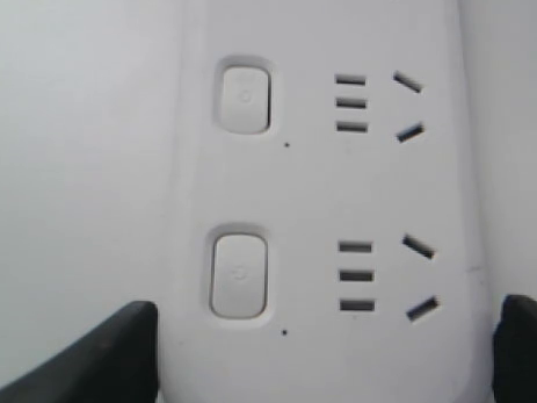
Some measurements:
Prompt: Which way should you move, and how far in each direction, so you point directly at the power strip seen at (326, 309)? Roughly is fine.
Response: 1mm left / 11mm up

